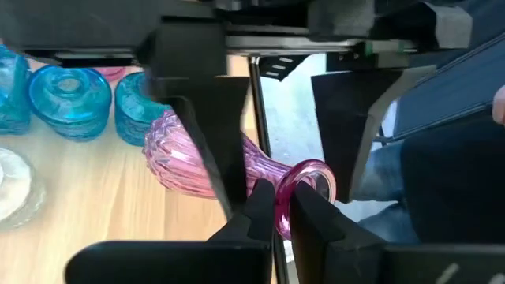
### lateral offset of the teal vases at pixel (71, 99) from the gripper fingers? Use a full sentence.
The horizontal offset in the image from the tool tip to the teal vases at pixel (71, 99) is 183 millimeters to the left.

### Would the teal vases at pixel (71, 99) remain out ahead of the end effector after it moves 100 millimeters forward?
Yes.

